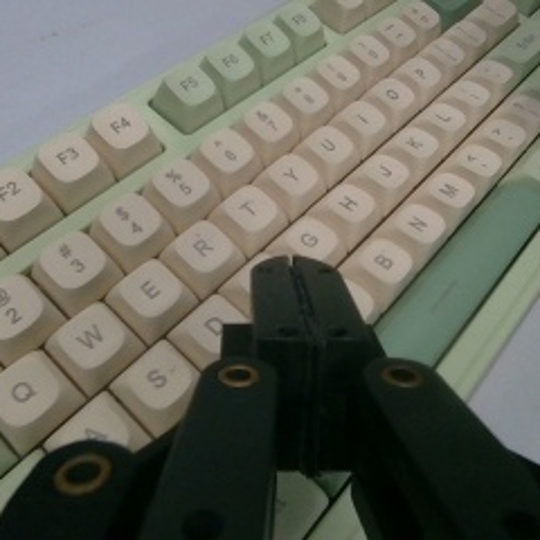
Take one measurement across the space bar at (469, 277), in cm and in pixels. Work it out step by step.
Actual size: about 1.7 cm
Opposite edges: (440, 253), (487, 292)
Size in pixels = sqrt((487 - 440)^2 + (292 - 253)^2) = 61 px
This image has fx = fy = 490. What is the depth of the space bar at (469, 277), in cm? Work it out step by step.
Depth = focal length * actual size / size in pixels = 490 * 1.7 / 61 = 13.7 cm
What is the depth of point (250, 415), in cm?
6.3
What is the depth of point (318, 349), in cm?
7.6
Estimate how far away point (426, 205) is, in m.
0.153
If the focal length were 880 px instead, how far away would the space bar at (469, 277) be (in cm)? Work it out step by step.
Depth = focal length * actual size / size in pixels = 880 * 1.7 / 61 = 24.5 cm
